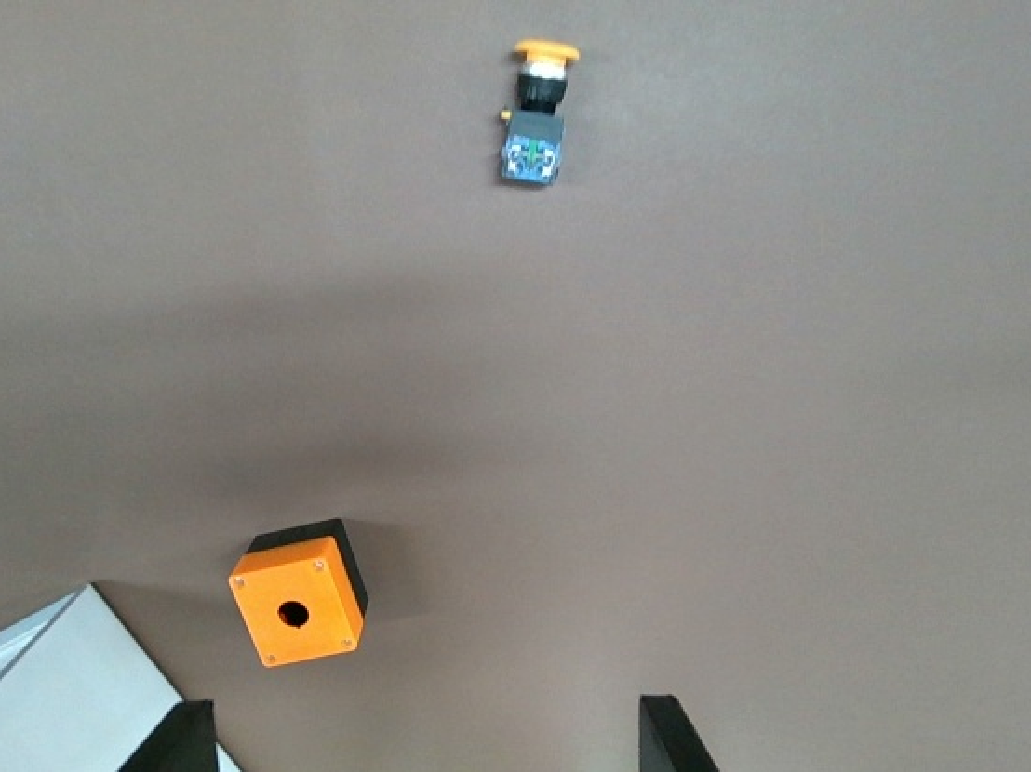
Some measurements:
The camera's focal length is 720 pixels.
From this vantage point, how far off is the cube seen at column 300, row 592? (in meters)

Estimated at 0.497 meters.

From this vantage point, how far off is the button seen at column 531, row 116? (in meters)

Estimated at 0.425 meters.

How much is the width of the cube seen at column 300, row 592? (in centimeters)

It measures about 8.8 centimeters.

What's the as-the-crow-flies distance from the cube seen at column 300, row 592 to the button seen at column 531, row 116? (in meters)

0.342 meters or so.

